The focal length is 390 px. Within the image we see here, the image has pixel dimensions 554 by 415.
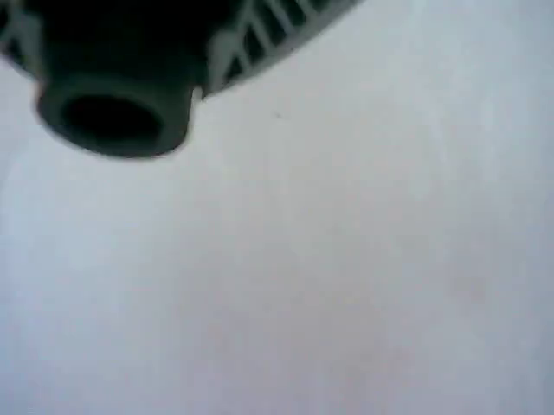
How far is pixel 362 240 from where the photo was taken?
0.738ft

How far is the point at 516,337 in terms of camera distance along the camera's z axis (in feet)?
0.689

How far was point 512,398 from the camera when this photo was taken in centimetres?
21.4

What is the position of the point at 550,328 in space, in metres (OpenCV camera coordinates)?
(0.146, 0.067, 0.205)

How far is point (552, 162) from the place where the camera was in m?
0.197

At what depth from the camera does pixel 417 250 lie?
218 millimetres

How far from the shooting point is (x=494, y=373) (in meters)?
0.215

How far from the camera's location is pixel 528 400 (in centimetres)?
21.2

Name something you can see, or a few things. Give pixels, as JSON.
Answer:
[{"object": "dark hollow sleeve", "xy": [113, 116]}]

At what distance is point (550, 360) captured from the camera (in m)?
0.207
